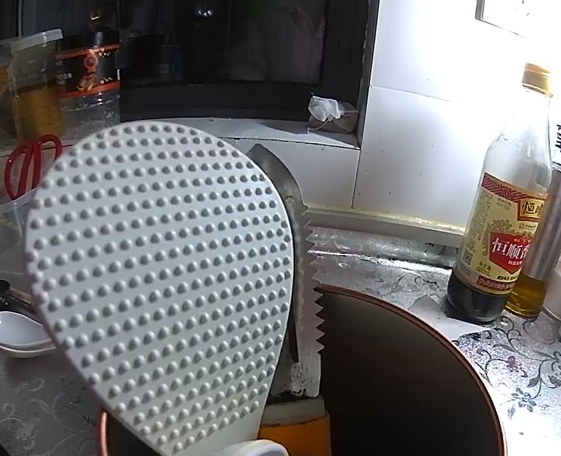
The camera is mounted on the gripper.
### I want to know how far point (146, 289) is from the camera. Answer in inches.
around 2.9 inches

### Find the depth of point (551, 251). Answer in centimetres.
around 30.9 centimetres

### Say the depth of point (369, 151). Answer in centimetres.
around 37.8 centimetres

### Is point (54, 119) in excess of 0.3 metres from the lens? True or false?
true

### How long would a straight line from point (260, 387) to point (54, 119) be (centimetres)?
around 46.7 centimetres

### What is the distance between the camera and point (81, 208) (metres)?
around 0.068 metres

